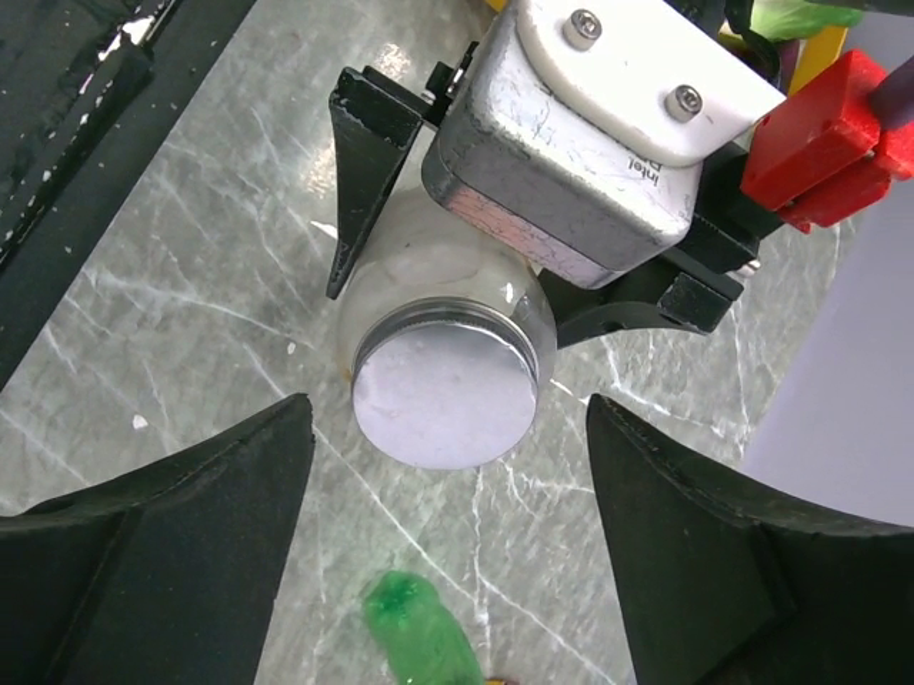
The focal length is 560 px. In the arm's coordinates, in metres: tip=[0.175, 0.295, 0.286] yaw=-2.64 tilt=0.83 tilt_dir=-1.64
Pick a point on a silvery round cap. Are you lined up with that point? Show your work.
Silvery round cap: pixel (446, 388)
Going straight down, the gripper lands at: (433, 400)
Offset right in the image ≈ 0.004 m
Offset up in the image ≈ 0.003 m
Image right, in the arm's axes = (cos(yaw), sin(yaw)) = (cos(-2.64), sin(-2.64)) = (-0.877, -0.481)
Image up, in the arm's axes = (-sin(yaw), cos(yaw)) = (0.481, -0.877)
Move = offset right × image right + offset up × image up = 0.004 × (-0.877, -0.481) + 0.003 × (0.481, -0.877) = (-0.002, -0.005) m
Target = tip + move = (0.175, 0.295) + (-0.002, -0.005) = (0.173, 0.290) m
Distance to move = √((-0.002)² + (-0.005)²) = 0.005 m
Lined up (within 0.02 m)? 0.005 < 0.02, so yes
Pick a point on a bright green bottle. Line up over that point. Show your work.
Bright green bottle: pixel (423, 641)
Going straight down, the gripper lands at: (433, 400)
Offset right in the image ≈ 0.081 m
Offset up in the image ≈ -0.253 m
Image right, in the arm's axes = (cos(yaw), sin(yaw)) = (cos(-2.64), sin(-2.64)) = (-0.877, -0.481)
Image up, in the arm's axes = (-sin(yaw), cos(yaw)) = (0.481, -0.877)
Move = offset right × image right + offset up × image up = 0.081 × (-0.877, -0.481) + (-0.253) × (0.481, -0.877) = (-0.193, 0.183) m
Target = tip + move = (0.175, 0.295) + (-0.193, 0.183) = (-0.018, 0.478) m
Distance to move = √((-0.193)² + 0.183²) = 0.266 m
Lined up already (within 0.02 m)? 0.266 ≥ 0.02, so no
